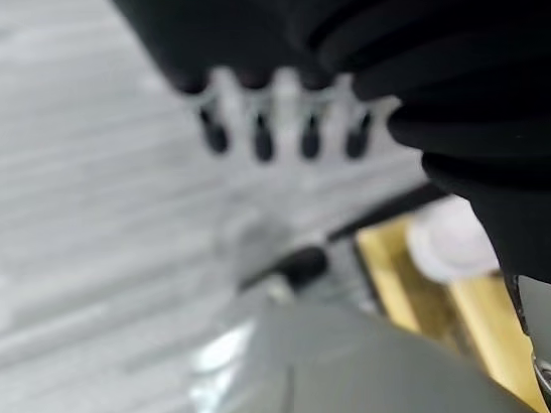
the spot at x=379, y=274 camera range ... 55.1 cm
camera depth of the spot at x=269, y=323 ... 22.5 cm
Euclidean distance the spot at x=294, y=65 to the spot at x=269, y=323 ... 18.0 cm
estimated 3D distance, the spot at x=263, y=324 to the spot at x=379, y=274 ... 37.8 cm
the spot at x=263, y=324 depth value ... 22.9 cm
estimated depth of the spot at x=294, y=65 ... 9.7 cm
